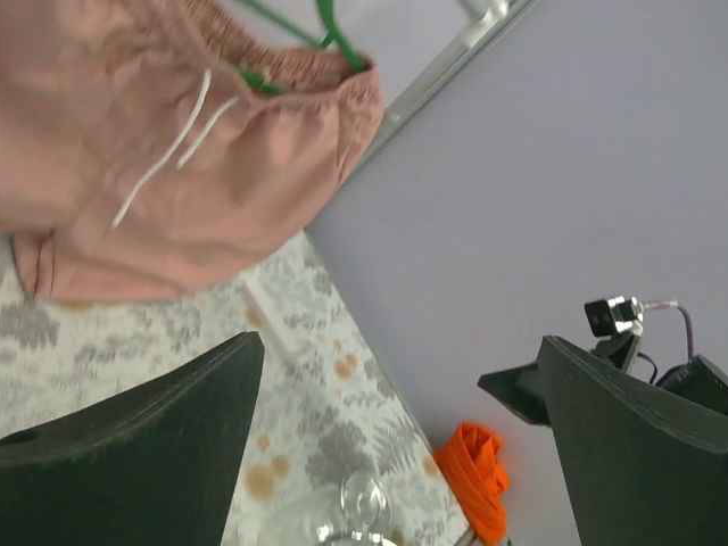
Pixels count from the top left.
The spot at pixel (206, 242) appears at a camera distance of 0.627 metres.
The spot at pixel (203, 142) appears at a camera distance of 0.503 metres.
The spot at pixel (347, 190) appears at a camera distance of 1.094 metres.
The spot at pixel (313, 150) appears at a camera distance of 0.563 metres.
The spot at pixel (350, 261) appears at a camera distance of 1.093 metres.
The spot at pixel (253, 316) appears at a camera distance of 0.803 metres.
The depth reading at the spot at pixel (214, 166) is 0.551 metres.
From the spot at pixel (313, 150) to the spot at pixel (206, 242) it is 0.183 metres.
